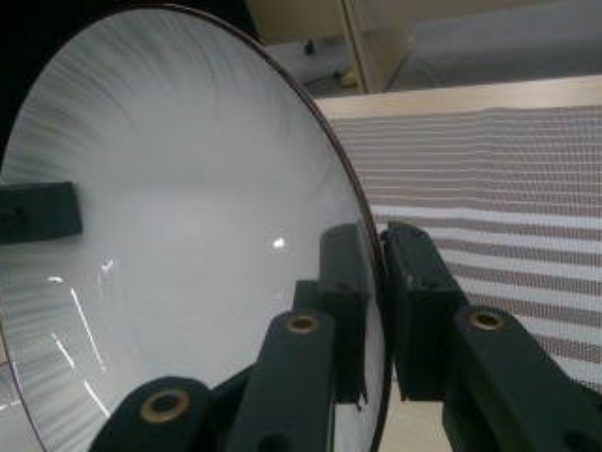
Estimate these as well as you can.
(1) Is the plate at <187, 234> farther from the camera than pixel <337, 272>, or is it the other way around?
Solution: plate at <187, 234>
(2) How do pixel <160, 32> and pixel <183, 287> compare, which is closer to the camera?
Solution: pixel <160, 32>
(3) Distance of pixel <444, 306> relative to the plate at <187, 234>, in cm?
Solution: 12.6
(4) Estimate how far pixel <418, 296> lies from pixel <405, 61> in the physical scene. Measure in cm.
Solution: 223.4
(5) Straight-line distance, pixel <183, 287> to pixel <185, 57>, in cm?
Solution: 9.2
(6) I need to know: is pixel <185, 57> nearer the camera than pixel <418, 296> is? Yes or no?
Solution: no
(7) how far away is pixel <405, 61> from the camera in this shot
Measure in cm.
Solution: 206.7
